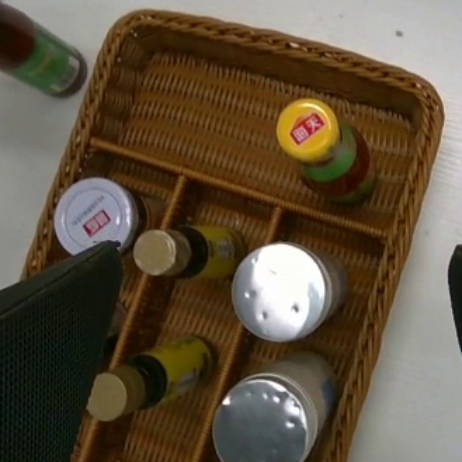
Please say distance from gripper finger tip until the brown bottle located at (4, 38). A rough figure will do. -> 39cm
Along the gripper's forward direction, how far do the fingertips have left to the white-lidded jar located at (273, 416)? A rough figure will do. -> 2cm
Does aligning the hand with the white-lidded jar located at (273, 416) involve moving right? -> No
